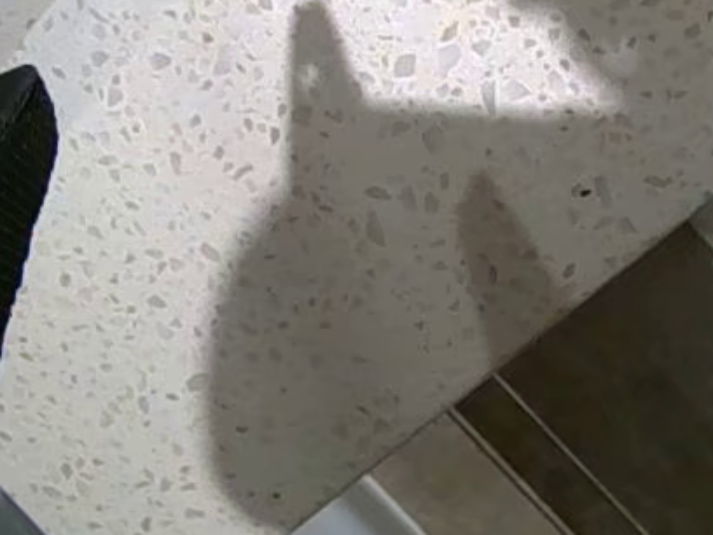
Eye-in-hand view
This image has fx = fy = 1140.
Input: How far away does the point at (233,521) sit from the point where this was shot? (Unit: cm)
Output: 31.2 cm.
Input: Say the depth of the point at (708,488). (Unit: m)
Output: 0.764 m.
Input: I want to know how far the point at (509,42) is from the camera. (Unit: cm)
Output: 24.1 cm.
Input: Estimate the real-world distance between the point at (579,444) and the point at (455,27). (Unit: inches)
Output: 18.3 in.
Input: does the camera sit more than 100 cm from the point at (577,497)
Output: No.
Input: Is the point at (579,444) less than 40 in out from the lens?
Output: Yes.
